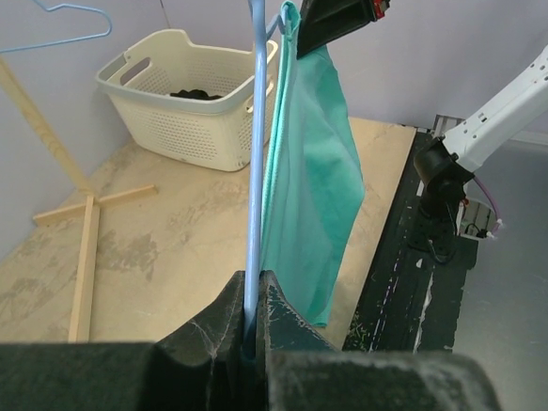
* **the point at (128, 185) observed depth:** 857 mm
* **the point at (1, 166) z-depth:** 721 mm
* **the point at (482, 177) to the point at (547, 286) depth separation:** 167 mm
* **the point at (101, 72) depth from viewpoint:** 838 mm
